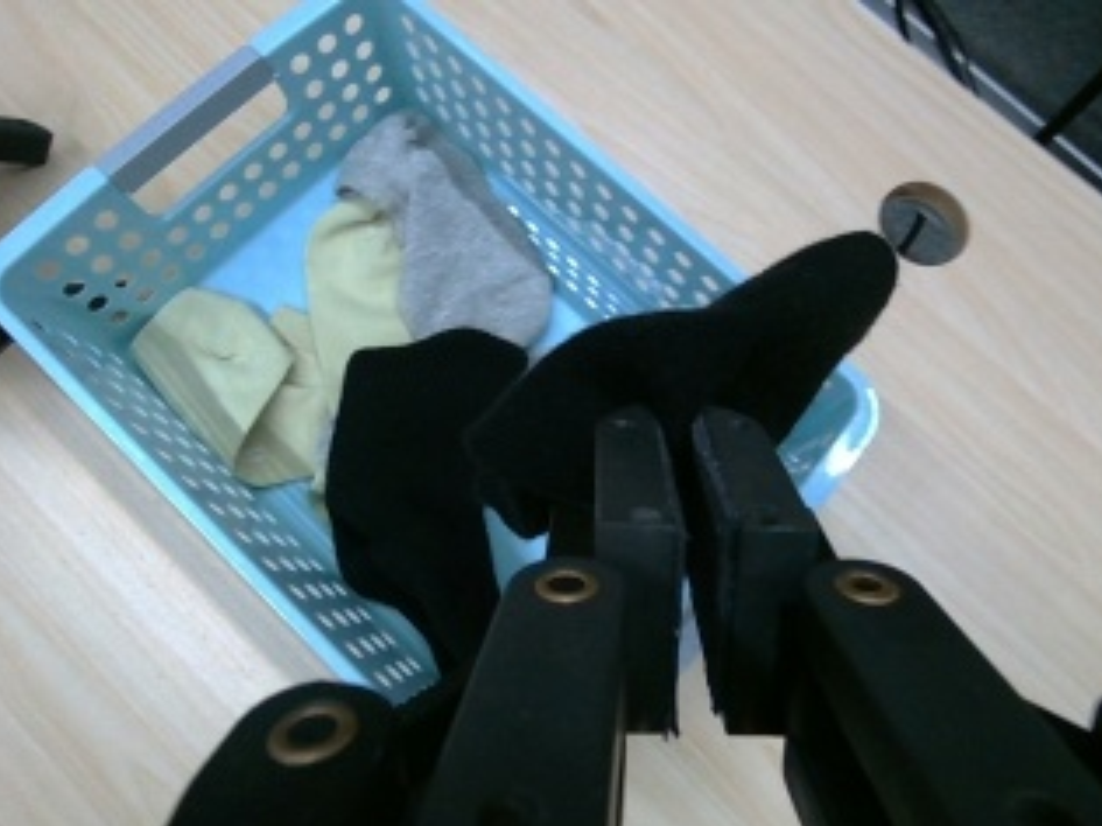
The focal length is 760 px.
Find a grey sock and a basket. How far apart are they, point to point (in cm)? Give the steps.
Grey sock: pixel (477, 285), depth: about 37.3 cm
Basket: pixel (358, 61), depth: about 35.5 cm
Gap across the image: about 11.5 cm
Depth gap = 37.3 - 35.5 = 1.8 cm
Straight-line distance = sqrt(gap across the image^2 + depth gap^2) = sqrt(11.5^2 + 1.8^2) = 11.6 cm
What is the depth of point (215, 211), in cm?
34.9
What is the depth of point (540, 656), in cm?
6.2
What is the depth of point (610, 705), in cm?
5.7
